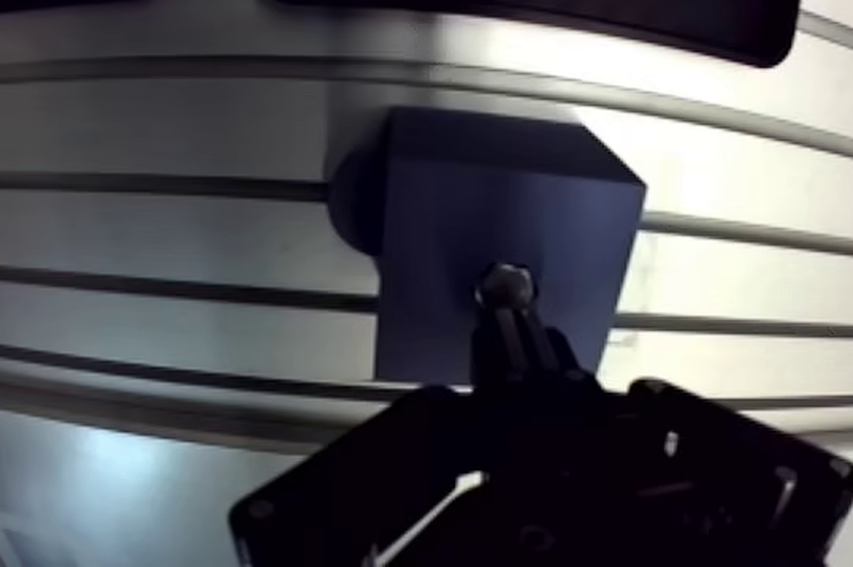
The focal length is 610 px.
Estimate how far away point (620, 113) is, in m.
0.22
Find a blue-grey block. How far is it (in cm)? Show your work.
Pixel: (512, 192)
Edges: (382, 245), (630, 249)
Size in pixels = √((630 − 382)² + (249 − 245)²) = 248 px
Physical size ≈ 7.2 cm
Depth = focal length × physical size ÷ size in pixels = 610 × 7.2 ÷ 248 = 17.7 cm
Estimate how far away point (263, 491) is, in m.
0.10
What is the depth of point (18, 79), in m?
0.21
